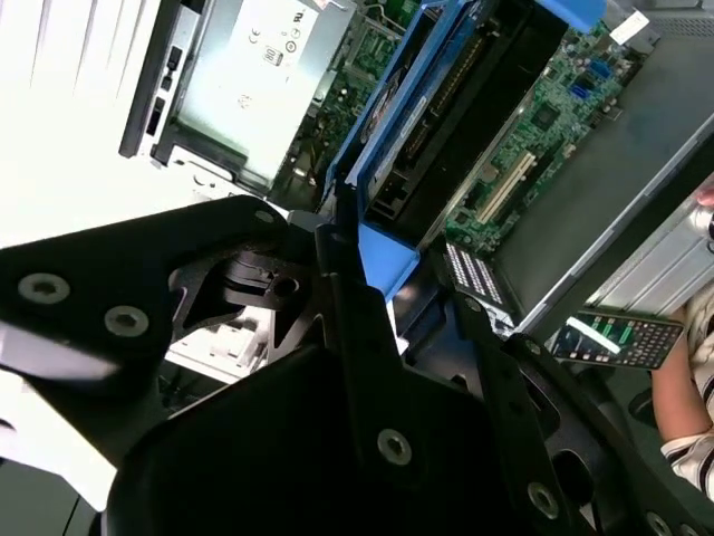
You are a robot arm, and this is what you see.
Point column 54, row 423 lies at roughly 6.2 cm from the camera.
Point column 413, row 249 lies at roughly 13.9 cm from the camera.
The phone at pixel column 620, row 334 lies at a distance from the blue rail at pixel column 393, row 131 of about 55.4 cm.
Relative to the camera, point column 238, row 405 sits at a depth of 6.7 cm.
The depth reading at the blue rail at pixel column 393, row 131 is 14.8 cm.
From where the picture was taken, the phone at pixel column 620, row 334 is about 57.0 cm away.
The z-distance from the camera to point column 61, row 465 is 6.6 cm.
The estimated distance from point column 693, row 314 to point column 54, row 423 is 91.5 cm.
